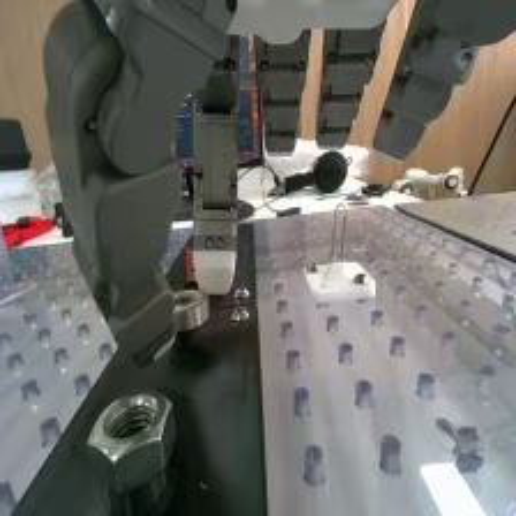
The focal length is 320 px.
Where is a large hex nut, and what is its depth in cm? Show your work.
Location: (134, 454)
Edge pixels: (114, 401), (160, 470)
Span in pixels = sqrt((160 - 114)^2 + (470 - 401)^2) = 83 px
Actual span ≈ 2.0 cm
Distance = focal length * actual span / span in pixels = 320 * 2.0 / 83 = 7.7 cm
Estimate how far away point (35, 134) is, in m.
2.49
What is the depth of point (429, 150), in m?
2.54
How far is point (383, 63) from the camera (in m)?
2.38
